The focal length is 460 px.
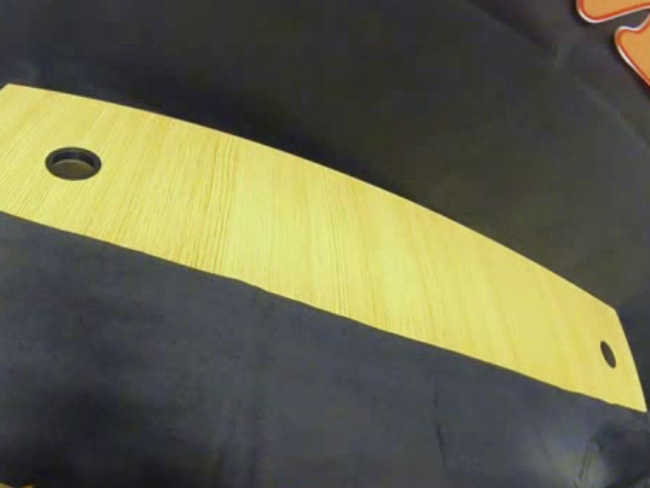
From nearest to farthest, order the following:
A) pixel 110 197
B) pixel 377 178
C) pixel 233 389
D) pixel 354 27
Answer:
pixel 233 389, pixel 110 197, pixel 354 27, pixel 377 178

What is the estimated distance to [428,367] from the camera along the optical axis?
0.41m

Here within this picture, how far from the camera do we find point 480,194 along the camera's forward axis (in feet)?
2.12

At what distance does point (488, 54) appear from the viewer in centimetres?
50.2

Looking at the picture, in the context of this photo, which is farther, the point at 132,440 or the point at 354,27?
the point at 354,27

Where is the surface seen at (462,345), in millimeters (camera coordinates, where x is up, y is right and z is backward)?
(-112, 154, -466)

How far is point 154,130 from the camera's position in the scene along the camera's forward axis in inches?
19.04

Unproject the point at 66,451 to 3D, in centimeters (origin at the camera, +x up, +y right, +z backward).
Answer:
(-13.3, -13.9, -20.0)

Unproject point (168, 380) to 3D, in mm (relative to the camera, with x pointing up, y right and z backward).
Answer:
(-101, -99, -269)

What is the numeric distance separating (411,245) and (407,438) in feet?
0.90

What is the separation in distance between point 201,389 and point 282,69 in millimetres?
427

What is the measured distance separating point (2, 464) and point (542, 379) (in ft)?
1.89

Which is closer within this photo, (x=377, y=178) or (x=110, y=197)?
(x=110, y=197)

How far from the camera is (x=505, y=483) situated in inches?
14.18

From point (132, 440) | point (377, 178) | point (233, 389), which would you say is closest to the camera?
point (132, 440)

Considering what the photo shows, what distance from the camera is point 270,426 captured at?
28.4cm

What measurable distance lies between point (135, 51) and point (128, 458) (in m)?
0.53

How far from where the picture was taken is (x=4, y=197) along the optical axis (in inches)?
12.38

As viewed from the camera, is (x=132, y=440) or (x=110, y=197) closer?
(x=132, y=440)

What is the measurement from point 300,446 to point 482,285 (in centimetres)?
38.3

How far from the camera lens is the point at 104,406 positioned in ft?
0.76

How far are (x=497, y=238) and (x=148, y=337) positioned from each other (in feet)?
1.93

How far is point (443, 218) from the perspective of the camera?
65.4cm
